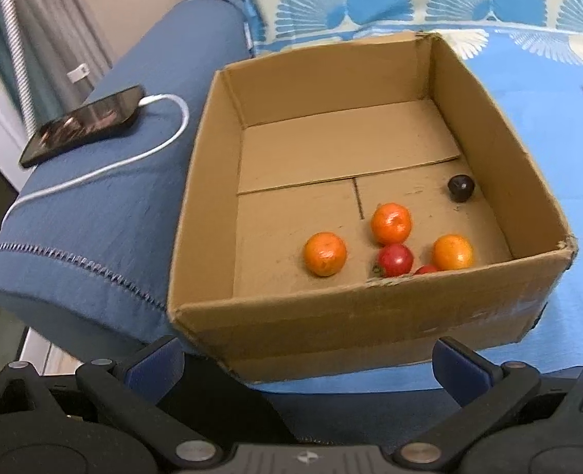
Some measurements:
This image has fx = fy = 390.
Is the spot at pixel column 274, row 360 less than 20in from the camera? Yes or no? Yes
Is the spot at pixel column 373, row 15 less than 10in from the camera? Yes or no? No
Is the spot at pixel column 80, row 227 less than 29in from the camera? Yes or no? Yes
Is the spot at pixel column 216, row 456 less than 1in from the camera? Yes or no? No
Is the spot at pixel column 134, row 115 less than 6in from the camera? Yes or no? No
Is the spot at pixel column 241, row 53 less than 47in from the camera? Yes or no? Yes
